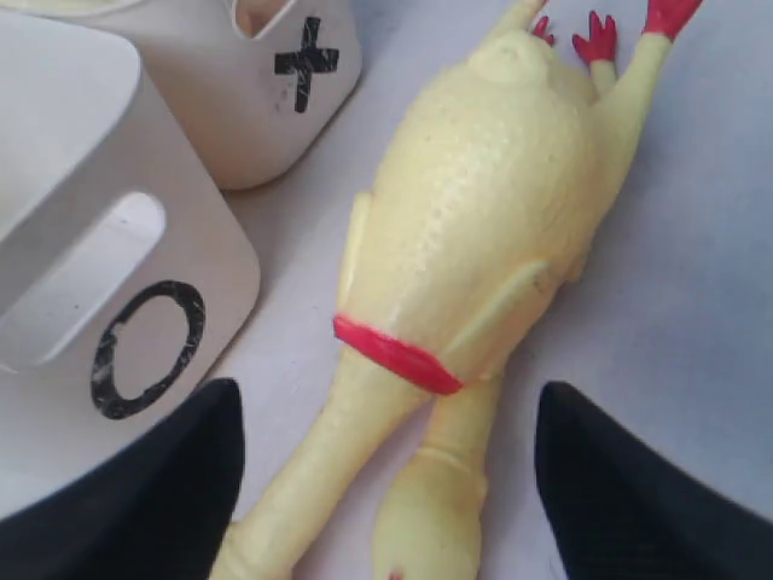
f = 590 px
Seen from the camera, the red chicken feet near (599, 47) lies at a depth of 377mm.
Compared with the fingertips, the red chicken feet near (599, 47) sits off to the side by 133mm right.
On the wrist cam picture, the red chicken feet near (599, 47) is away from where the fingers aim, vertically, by 67mm up.
